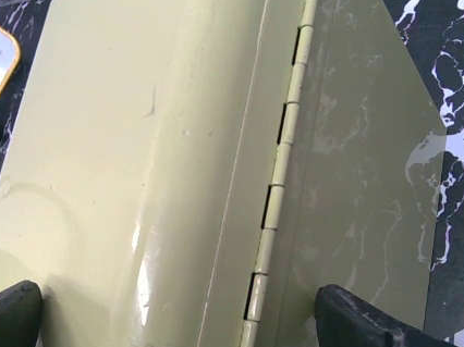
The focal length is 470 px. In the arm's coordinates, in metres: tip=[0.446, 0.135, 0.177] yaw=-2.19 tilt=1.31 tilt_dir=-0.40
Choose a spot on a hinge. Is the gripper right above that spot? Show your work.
Hinge: at (263, 244)
Going straight down, the gripper lands at: (177, 293)
Gap right in the image ≈ 0.034 m
Gap up in the image ≈ 0.007 m
Image right, in the arm's axes = (cos(yaw), sin(yaw)) = (cos(-2.19), sin(-2.19)) = (-0.580, -0.814)
Image up, in the arm's axes = (-sin(yaw), cos(yaw)) = (0.814, -0.580)
Move = gap right × image right + gap up × image up = 0.034 × (-0.580, -0.814) + 0.007 × (0.814, -0.580) = (-0.014, -0.032) m
New position = tip + move = (0.446, 0.135) + (-0.014, -0.032) = (0.432, 0.103) m
Distance to move = √((-0.014)² + (-0.032)²) = 0.035 m
Lined up (within 0.02 m)? 0.035 ≥ 0.02, so no
